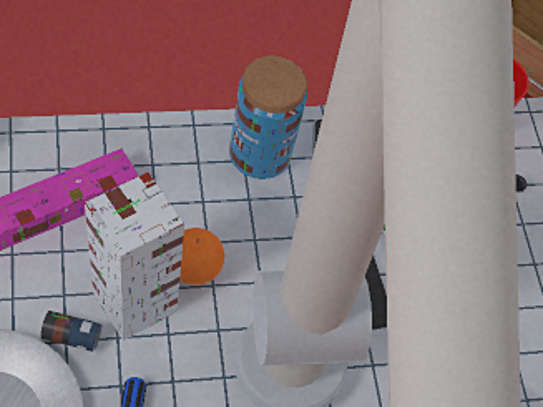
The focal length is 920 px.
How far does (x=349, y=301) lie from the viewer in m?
0.85

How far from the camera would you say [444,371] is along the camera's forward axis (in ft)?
1.60

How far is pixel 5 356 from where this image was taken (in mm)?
1002

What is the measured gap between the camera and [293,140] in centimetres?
112.9

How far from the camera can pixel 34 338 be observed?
1.01m

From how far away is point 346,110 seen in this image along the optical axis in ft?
2.11

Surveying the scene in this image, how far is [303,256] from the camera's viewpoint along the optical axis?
0.80 metres

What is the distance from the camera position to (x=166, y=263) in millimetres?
941

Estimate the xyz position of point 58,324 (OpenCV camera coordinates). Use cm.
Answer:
(-23.6, 13.5, 100.6)

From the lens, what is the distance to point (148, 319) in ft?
3.39
